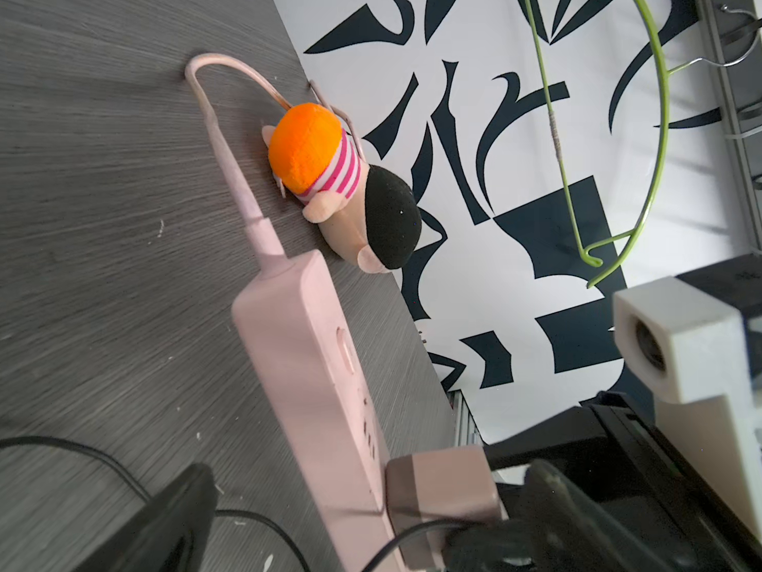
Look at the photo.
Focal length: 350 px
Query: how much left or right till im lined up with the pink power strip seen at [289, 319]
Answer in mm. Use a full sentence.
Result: For the fingers to line up with the pink power strip seen at [289, 319], the hand should shift 21 millimetres left.
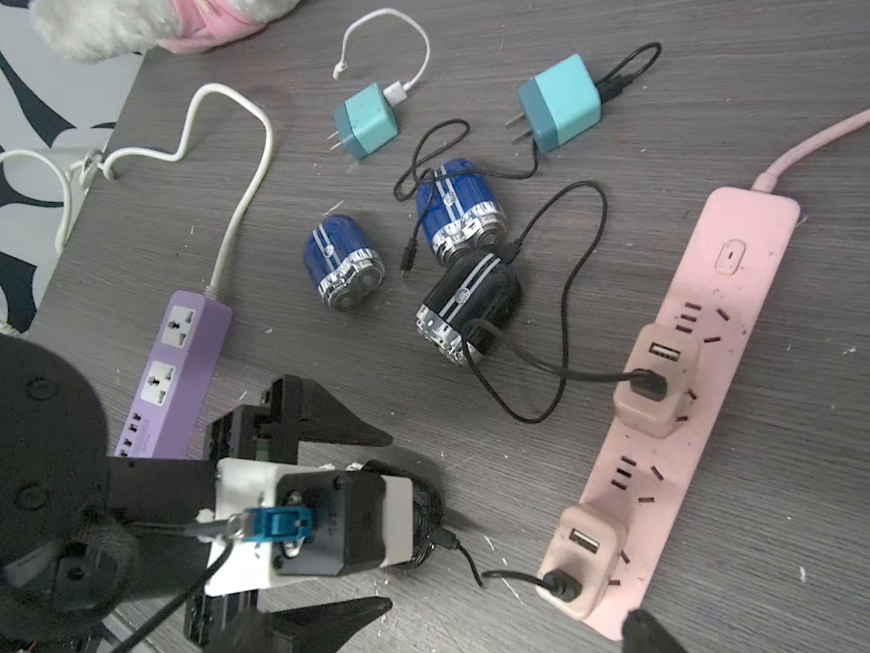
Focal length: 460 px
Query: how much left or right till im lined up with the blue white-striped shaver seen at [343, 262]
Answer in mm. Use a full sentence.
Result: For the fingers to line up with the blue white-striped shaver seen at [343, 262], the hand should shift 92 millimetres left.
